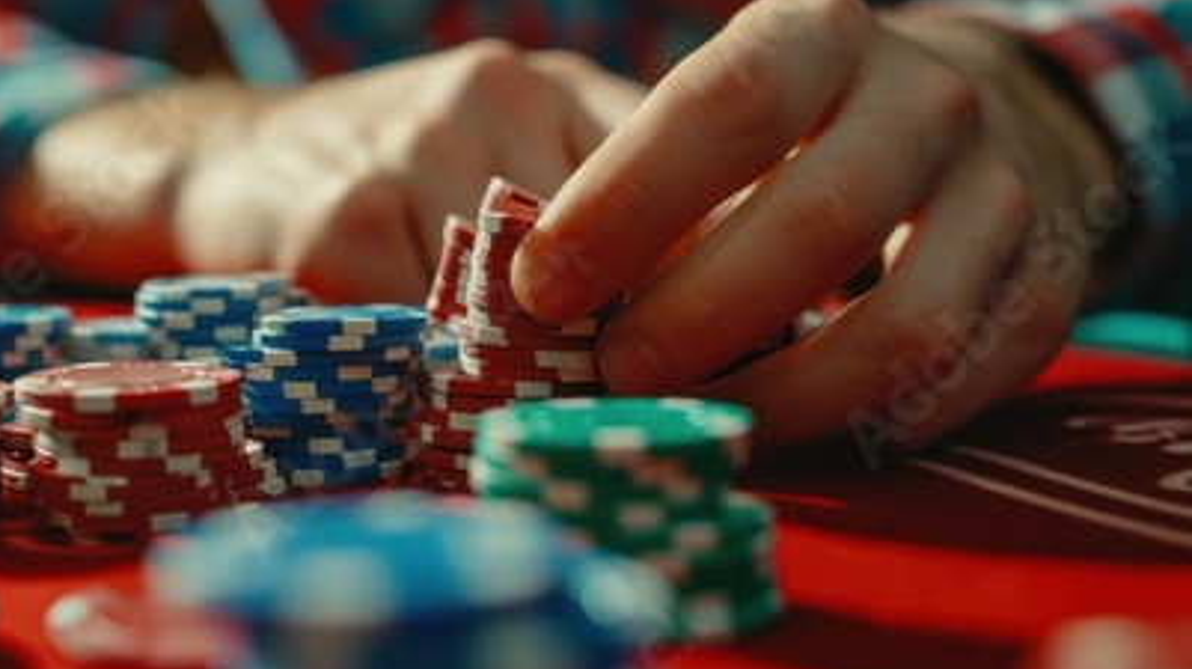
Query: Of the green poker chip at pixel x=619, y=435 and the blue poker chip at pixel x=361, y=563, which has the smaller depth?
Result: the blue poker chip
Query: How much deeper does the point at x=396, y=278 sit in the image than the point at x=679, y=307? Measure in mm.
Result: 124 millimetres
Query: Range to the point at x=384, y=173? Measure in mm.
Result: 509 millimetres
Query: I need to know: is the point at x=271, y=385 over 300 millimetres from the camera?
Result: yes
Query: Checking: how far is the blue poker chip at pixel x=361, y=563 from the green poker chip at pixel x=619, y=435? Measure in mm.
Result: 73 millimetres
Query: Q: distance between the point at x=384, y=173 and the point at x=271, y=385? Measure in mm.
Result: 105 millimetres
